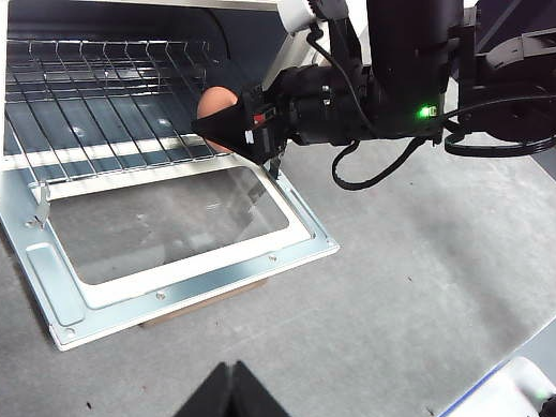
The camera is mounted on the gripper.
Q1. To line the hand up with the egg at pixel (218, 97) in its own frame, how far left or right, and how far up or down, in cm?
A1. left: 1.5 cm and up: 5.2 cm

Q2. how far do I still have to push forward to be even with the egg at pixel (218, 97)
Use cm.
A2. ~38.4 cm

